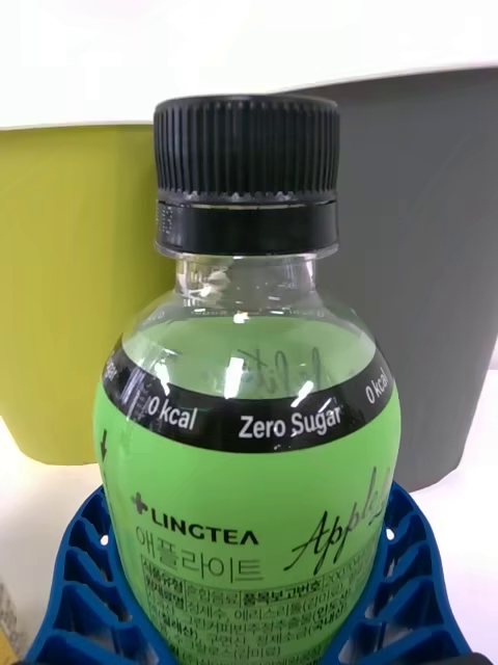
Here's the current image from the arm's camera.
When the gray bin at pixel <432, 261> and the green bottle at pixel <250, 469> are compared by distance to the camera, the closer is the green bottle.
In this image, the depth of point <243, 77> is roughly 320 mm.
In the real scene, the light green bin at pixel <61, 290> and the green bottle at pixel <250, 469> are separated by 219 mm, point to point.
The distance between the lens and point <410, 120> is 154 mm.
